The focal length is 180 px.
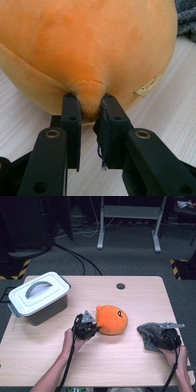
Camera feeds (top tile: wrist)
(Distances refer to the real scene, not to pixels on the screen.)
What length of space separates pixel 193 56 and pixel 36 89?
0.207 metres

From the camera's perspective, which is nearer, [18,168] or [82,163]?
[18,168]

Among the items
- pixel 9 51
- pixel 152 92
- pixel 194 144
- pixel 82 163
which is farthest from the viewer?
pixel 152 92

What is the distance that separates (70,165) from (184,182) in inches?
1.81

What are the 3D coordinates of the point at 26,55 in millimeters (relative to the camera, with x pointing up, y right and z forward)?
(27, -46, 110)

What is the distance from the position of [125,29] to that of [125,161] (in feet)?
0.245

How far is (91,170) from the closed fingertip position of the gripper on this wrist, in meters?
0.058

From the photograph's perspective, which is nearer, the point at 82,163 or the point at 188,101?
the point at 82,163

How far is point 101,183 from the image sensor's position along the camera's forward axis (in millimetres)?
139

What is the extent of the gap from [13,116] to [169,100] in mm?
155

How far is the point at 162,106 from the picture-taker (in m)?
0.187

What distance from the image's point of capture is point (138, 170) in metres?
0.064

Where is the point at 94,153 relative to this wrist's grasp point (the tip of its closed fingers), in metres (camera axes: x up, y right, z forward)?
(-0.039, 0.003, 0.037)

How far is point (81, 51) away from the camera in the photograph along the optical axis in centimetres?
9.8

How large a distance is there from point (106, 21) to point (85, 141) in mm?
97

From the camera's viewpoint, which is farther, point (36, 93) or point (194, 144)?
point (194, 144)

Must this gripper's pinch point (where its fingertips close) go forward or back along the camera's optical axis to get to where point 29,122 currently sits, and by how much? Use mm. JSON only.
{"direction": "forward", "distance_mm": 41}

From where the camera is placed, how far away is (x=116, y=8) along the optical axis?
10.7cm

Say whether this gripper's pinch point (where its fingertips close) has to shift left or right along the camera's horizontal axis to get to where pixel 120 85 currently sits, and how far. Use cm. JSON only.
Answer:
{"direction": "right", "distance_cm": 1.9}

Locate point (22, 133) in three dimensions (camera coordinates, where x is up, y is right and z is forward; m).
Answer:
(-0.031, -0.066, 0.148)

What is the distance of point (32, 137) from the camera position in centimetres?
14.8

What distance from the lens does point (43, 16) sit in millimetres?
98

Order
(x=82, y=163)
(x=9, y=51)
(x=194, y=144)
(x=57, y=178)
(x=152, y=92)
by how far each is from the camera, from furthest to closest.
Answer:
(x=152, y=92) → (x=194, y=144) → (x=82, y=163) → (x=9, y=51) → (x=57, y=178)

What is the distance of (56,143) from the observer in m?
0.064

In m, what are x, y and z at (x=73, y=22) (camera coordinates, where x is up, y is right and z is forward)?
(0.045, -0.015, 0.104)

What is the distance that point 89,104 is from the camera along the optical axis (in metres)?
0.092

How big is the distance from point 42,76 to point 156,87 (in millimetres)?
139
